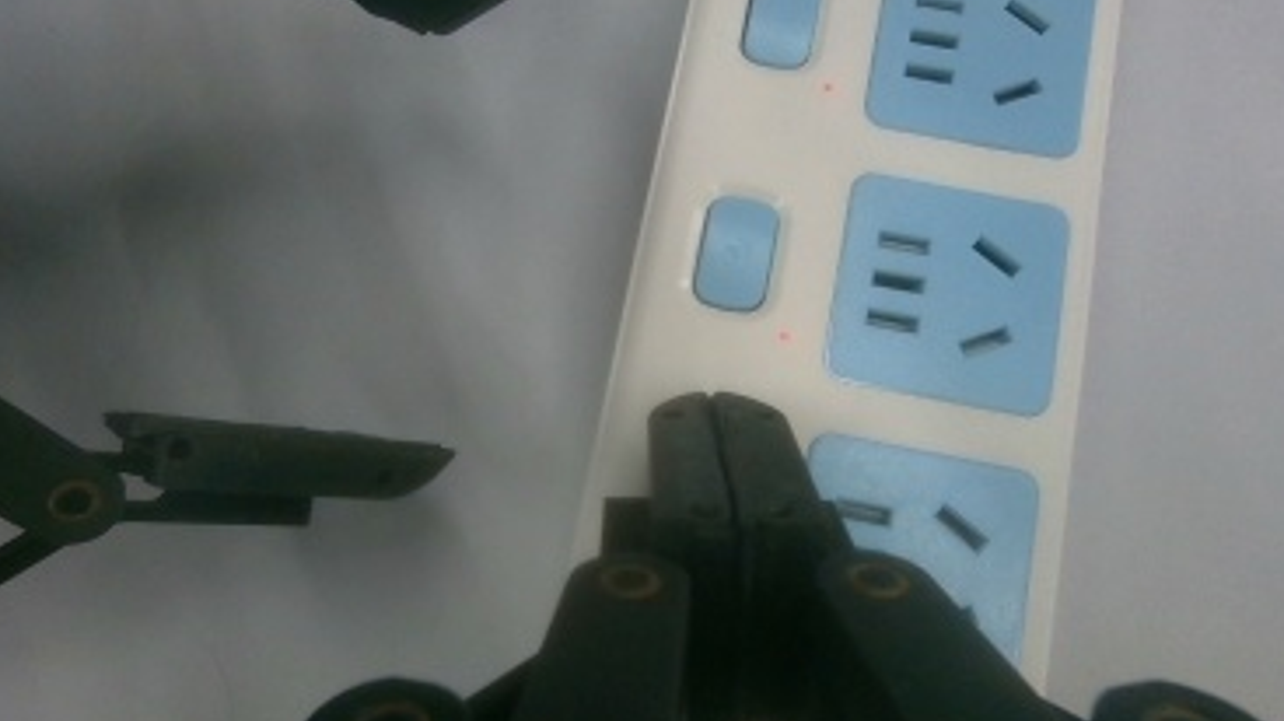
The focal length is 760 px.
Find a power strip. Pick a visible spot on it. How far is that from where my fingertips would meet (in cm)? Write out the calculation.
Where the fingertips would meet: at (702, 450), depth ≈ 11.2 cm
Power strip: at (869, 253), depth ≈ 11.9 cm
Ahead = object depth - fingertip depth = 11.9 - 11.2 = 0.7 cm
Right of the fingertips ≈ 2.7 cm
Down from the fingertips ≈ -3.0 cm
Distance = sqrt(ahead^2 + right^2 + down^2) = sqrt(0.7^2 + 2.7^2 + (-3.0)^2) = 4.1 cm
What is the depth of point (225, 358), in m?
0.15
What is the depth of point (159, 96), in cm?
15.6
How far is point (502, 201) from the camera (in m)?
0.15
